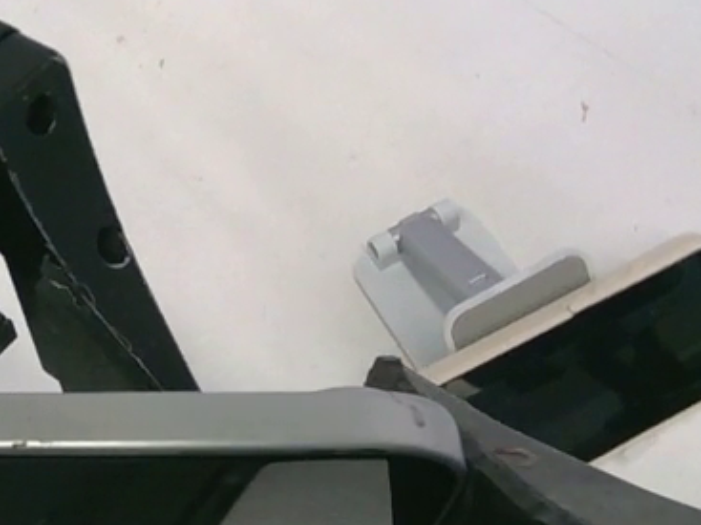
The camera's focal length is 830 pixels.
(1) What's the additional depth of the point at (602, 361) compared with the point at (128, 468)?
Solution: Relative to the camera, the point at (602, 361) is deeper than the point at (128, 468) by 25.1 cm.
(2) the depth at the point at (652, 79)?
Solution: The depth of the point at (652, 79) is 47.1 cm.
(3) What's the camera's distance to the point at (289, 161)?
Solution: The distance between the camera and the point at (289, 161) comes out to 45.2 cm.
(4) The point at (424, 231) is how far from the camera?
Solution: The point at (424, 231) is at a depth of 39.7 cm.
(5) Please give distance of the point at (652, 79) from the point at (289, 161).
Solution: The estimated distance from the point at (289, 161) to the point at (652, 79) is 19.2 cm.
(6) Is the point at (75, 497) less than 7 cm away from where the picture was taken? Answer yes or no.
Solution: no
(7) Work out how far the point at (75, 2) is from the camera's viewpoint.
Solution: The point at (75, 2) is at a depth of 51.4 cm.
